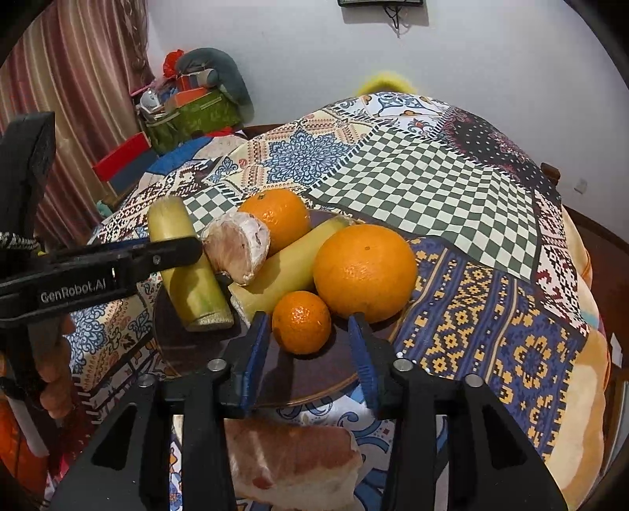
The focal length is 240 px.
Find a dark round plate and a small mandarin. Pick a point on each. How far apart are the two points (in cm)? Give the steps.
Dark round plate: at (315, 377), depth ~ 12.3 cm
Small mandarin: at (302, 321), depth ~ 12.8 cm
Offset in the image plane ~ 3.2 cm
Depth offset = 12.8 - 12.3 = 0.5 cm
Distance = sqrt(offset in the image plane**2 + depth offset**2) = sqrt(3.2**2 + 0.5**2) = 3.2 cm
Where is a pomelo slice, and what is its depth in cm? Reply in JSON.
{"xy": [291, 463], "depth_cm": 8.9}
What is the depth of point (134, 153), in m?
0.80
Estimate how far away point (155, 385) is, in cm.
5.8
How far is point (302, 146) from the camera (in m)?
0.36
